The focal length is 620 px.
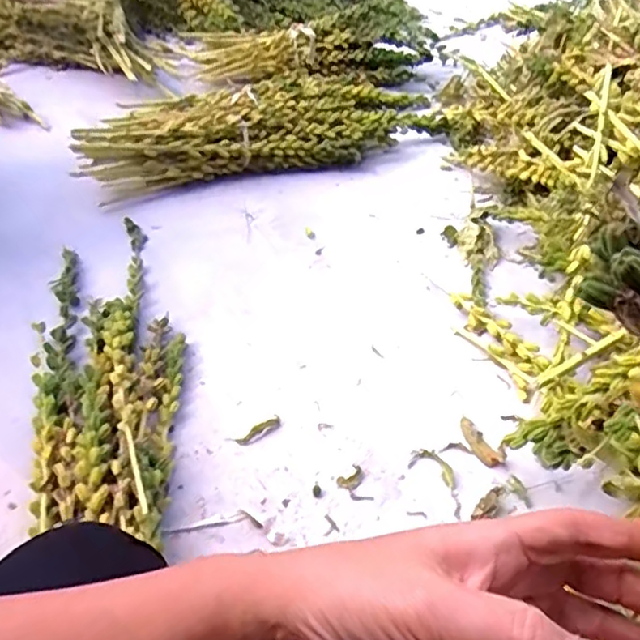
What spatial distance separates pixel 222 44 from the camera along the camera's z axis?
1.95m

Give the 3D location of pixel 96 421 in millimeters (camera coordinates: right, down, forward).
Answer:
(-318, 144, 885)

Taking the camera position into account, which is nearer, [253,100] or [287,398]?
[287,398]

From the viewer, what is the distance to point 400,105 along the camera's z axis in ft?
5.89

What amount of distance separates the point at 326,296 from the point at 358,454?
0.38 m

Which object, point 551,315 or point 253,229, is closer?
point 551,315

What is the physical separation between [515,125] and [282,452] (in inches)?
37.54

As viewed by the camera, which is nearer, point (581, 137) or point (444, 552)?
point (444, 552)

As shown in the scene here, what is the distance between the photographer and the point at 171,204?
141.5 cm

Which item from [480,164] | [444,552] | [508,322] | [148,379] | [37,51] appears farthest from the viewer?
[37,51]

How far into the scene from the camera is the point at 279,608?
24.0cm

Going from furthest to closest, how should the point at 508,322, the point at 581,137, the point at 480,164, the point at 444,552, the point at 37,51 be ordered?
the point at 37,51
the point at 480,164
the point at 581,137
the point at 508,322
the point at 444,552

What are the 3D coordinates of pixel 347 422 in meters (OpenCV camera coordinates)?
(0.043, 0.164, 0.994)

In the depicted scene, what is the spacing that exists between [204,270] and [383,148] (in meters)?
0.62

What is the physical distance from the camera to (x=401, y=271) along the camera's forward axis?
1263 mm

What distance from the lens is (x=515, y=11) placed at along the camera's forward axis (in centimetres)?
170.0

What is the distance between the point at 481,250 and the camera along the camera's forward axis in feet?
4.23

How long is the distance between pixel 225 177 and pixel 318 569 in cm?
133.8

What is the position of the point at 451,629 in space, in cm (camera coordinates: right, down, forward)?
(4.5, 10.6, 21.2)

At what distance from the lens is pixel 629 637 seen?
0.27m

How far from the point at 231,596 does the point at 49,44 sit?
6.517 feet

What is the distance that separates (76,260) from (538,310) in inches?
34.69

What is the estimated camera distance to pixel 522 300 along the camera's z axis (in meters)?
1.10
